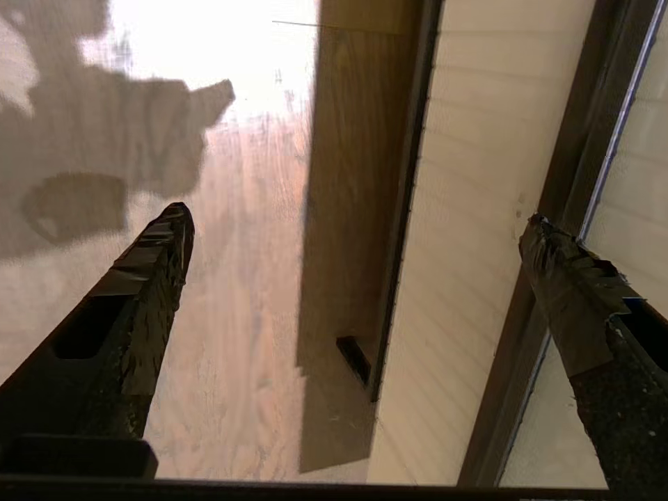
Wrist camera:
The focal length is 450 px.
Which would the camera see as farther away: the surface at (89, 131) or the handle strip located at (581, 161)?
The surface at (89, 131) lies farther out.
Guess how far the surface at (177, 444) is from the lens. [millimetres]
521 mm from the camera.
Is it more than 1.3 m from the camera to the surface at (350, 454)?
No.
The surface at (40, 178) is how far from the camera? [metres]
Roughly 0.358 m.
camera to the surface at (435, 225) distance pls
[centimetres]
Close to 32.2 cm.
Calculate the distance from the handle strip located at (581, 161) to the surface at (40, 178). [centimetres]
Somewhere around 38.2 cm.
